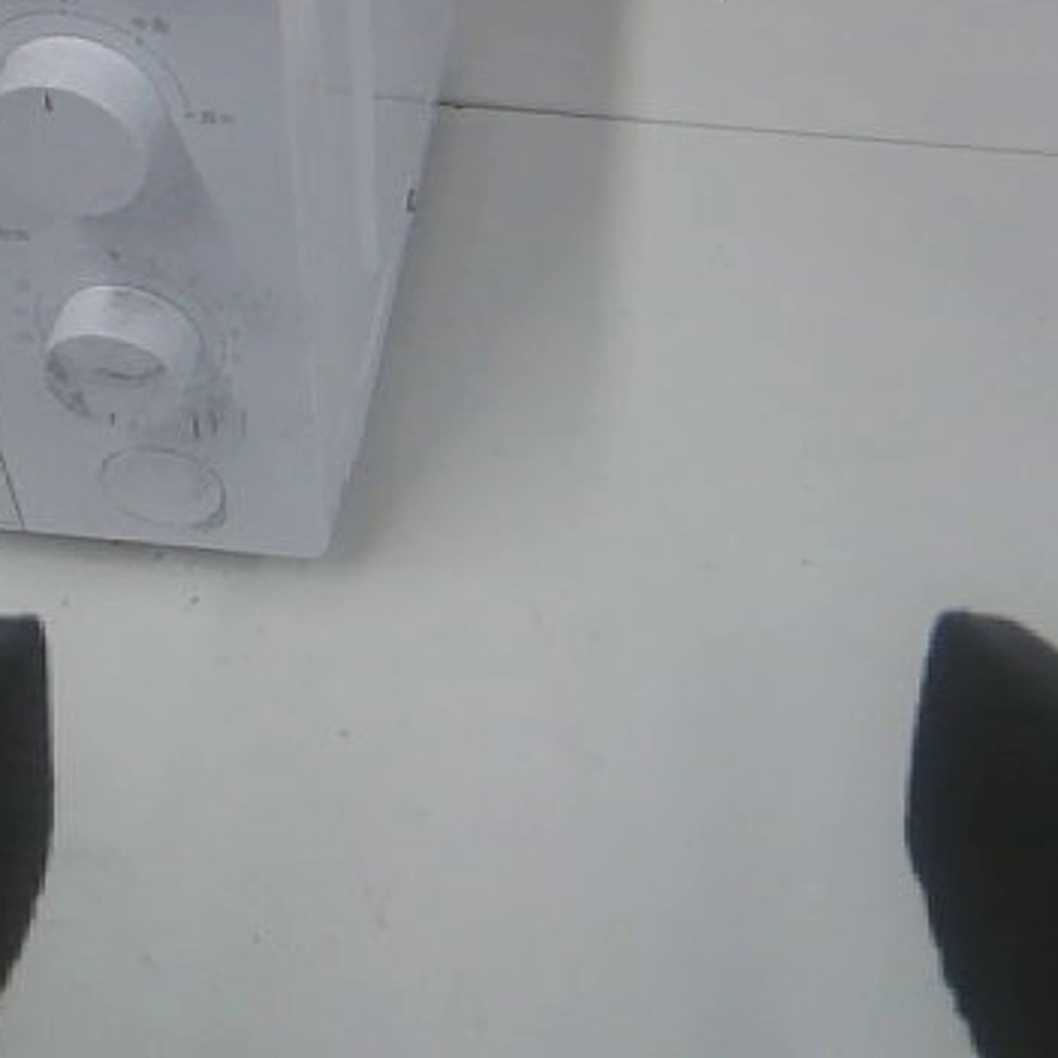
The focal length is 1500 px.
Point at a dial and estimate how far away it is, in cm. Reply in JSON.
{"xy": [122, 345], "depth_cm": 36.6}
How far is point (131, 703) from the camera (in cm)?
43.7
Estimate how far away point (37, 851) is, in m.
0.115
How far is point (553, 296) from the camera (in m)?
0.556
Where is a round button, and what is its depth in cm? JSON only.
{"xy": [76, 125], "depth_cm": 31.8}
